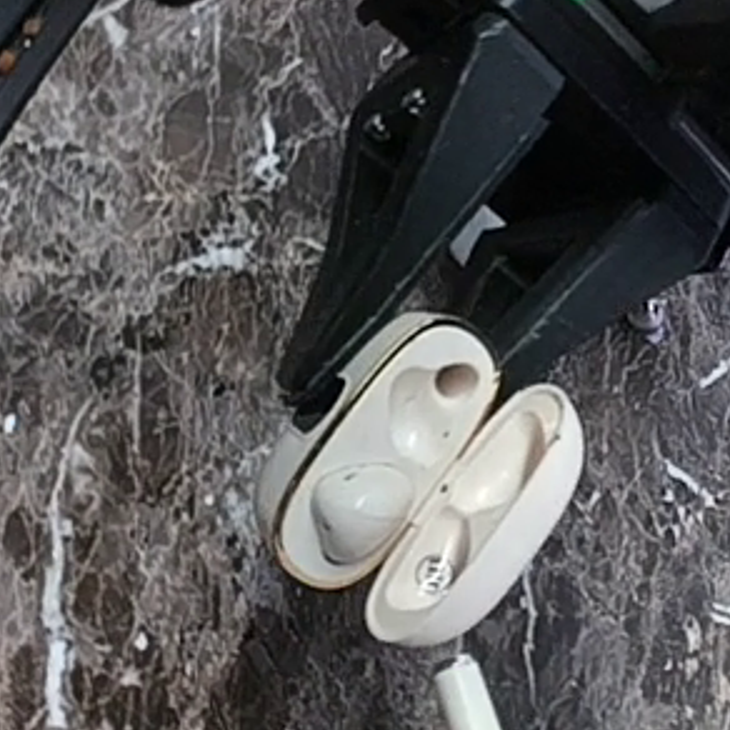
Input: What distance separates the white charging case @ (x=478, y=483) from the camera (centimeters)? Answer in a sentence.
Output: Looking through the camera, the white charging case @ (x=478, y=483) is about 14.8 centimeters away.
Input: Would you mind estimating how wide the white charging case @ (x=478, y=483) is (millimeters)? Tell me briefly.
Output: The white charging case @ (x=478, y=483) is approximately 42 millimeters in width.
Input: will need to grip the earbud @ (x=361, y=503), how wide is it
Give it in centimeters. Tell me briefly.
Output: Edge to edge, the earbud @ (x=361, y=503) spans 1.7 centimeters.
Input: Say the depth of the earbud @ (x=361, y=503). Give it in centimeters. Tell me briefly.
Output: The earbud @ (x=361, y=503) is at a depth of 13.7 centimeters.
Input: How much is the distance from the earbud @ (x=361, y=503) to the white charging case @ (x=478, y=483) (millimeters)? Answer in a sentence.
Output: In the real scene, the earbud @ (x=361, y=503) and the white charging case @ (x=478, y=483) are separated by 23 millimeters, point to point.
